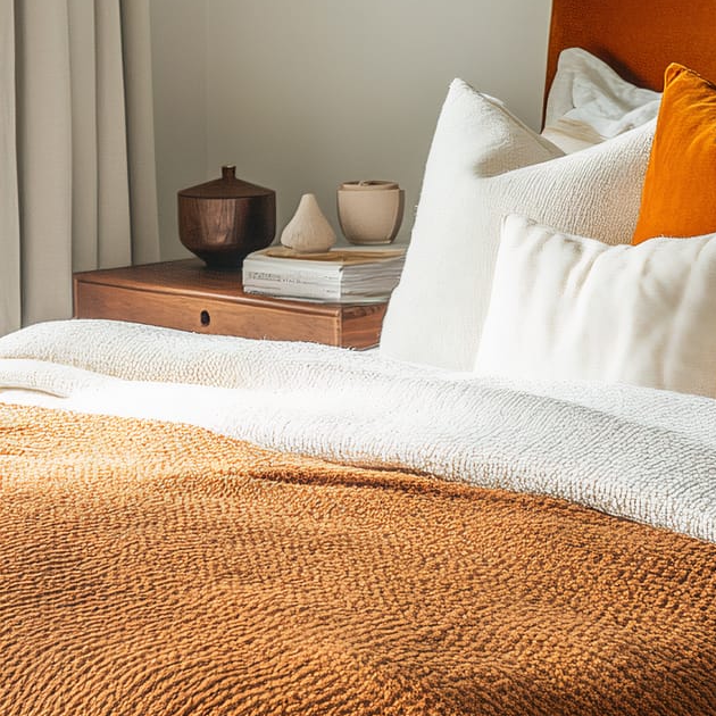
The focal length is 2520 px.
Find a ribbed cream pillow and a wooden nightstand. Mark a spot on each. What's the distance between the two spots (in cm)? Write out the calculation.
Ribbed cream pillow: at (617, 306), depth ~ 338.9 cm
Wooden nightstand: at (218, 304), depth ~ 432.3 cm
Difference across the image ~ 66.8 cm
Depth difference = 432.3 - 338.9 = 93.4 cm
Total distance = sqrt(difference across the image**2 + depth difference**2) = sqrt(66.8**2 + 93.4**2) = 114.8 cm
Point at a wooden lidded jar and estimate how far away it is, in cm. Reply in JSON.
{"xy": [225, 218], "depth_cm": 451.0}
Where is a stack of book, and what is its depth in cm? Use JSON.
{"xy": [324, 273], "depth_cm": 422.7}
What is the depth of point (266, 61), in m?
4.876
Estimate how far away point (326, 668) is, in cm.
244.6
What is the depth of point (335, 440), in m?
3.030
